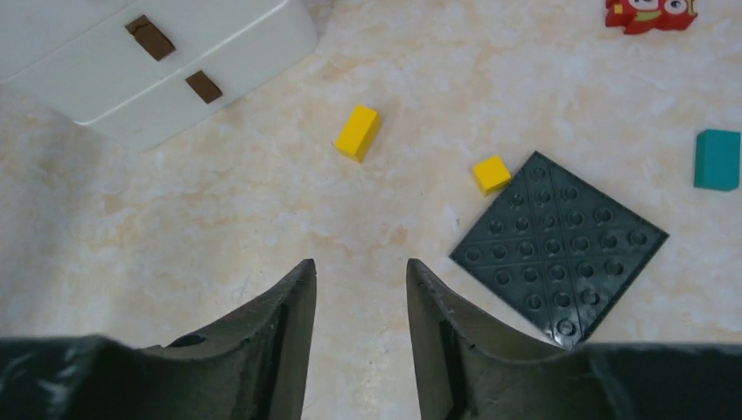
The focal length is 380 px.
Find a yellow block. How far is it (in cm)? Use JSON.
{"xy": [353, 142], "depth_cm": 37.5}
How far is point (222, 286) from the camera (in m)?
0.40
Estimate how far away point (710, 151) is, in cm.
31.5
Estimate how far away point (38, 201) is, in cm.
47.8
